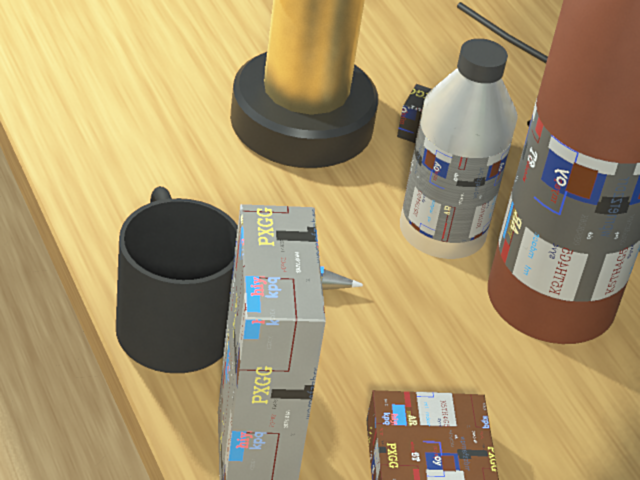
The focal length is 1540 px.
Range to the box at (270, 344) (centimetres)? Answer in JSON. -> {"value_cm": 76.7}
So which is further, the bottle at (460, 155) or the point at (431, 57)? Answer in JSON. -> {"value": "point at (431, 57)"}
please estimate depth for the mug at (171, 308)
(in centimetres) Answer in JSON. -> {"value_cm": 90.8}
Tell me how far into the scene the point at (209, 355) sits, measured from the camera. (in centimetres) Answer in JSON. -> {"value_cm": 94.7}
